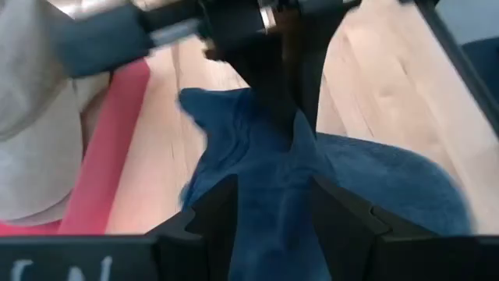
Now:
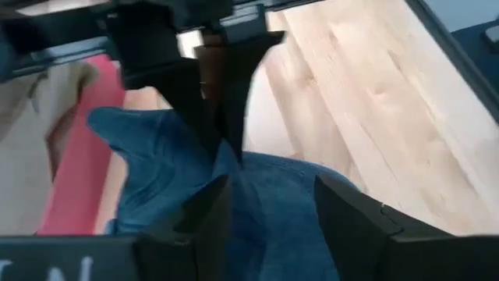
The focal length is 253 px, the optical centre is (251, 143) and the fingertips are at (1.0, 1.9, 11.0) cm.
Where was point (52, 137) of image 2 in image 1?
[86, 115]
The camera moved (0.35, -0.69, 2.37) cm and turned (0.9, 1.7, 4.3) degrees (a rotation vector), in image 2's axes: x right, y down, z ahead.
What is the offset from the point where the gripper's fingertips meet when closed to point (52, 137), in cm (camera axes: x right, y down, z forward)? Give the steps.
Same point in image 1: (86, 115)
Lens distortion: small
Corrected for the turn = (86, 115) rotated by (-0.9, -1.7, -4.3) degrees = (74, 131)
Shift in x = 74 - 52 = 22 px
Pixels from centre = 74 - 251 = -177 px
Depth = (focal length * move right - pixels from centre * move ahead) / shift = (253 * 0.35 - (-177) * 2.37) / 22 = (88.55 - (-419.49)) / 22 = 508.04 / 22 = 23.1 cm
Right of the camera: about -18.4 cm
Down from the camera: about -0.5 cm
From the fingertips = (right, down, depth) - fingertips = (-18.4, -0.5, 23.1) - (1.0, 1.9, 11.0) = (-19.4, -2.4, 12.1) cm
Is that point where the fingertips would close? no
